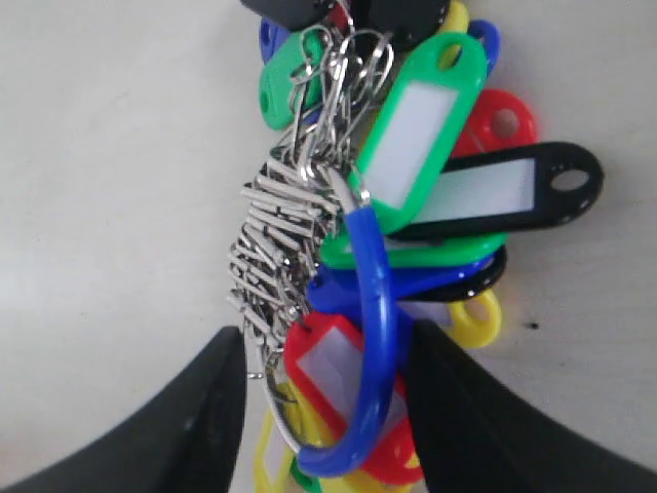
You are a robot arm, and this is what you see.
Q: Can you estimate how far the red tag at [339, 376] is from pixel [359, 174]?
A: Around 4.8 centimeters.
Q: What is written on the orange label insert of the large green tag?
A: The label insert of the large green tag is not orange but whitish, and no writing is visible on it.
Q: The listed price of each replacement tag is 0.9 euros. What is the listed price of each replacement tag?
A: 0.9 euros
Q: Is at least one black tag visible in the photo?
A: Yes, at least one black tag is visible.
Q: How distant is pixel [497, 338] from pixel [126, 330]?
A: Estimated: 19.8 centimeters.
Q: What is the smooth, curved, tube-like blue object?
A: It is a sleeve covering part of a metal wire loop.
